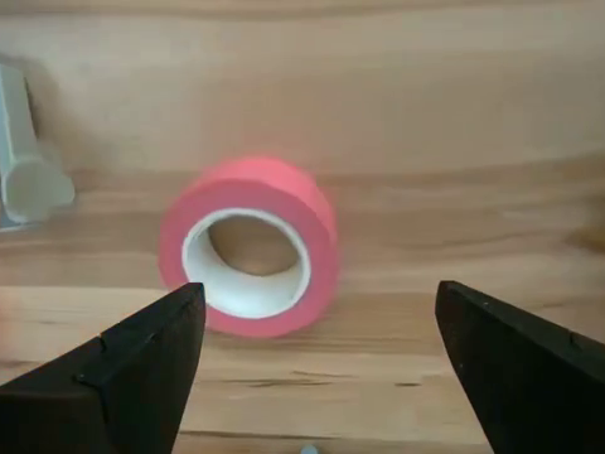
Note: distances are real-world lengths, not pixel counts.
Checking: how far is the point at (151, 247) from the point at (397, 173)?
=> 0.104 meters
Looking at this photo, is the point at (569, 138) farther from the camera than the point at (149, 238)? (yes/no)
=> no
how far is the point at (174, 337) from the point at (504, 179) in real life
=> 0.123 meters
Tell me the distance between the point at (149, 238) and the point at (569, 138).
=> 0.160 meters
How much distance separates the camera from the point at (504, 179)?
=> 0.147 meters
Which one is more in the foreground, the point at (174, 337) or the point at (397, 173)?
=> the point at (174, 337)
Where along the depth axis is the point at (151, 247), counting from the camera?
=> 0.171 meters
